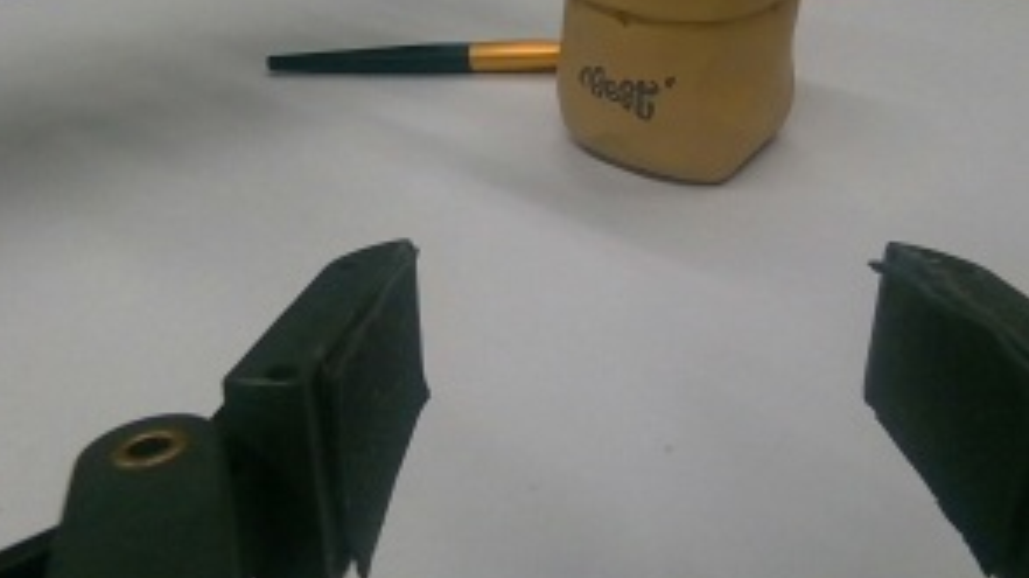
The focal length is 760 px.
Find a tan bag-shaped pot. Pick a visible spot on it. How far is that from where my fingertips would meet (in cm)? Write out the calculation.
Where the fingertips would meet: at (639, 310), depth ≈ 11.2 cm
Tan bag-shaped pot: at (680, 5), depth ≈ 22.2 cm
Ahead = object depth − fingertip depth = 22.2 − 11.2 = 11.0 cm
Right of the fingertips ≈ 2.1 cm
Down from the fingertips ≈ -8.3 cm
Distance = √(ahead² + right² + down²) = √(11.0² + 2.1² + (-8.3)²) = 13.9 cm
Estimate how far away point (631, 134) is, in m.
0.26
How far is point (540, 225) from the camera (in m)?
0.25
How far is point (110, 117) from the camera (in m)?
0.34
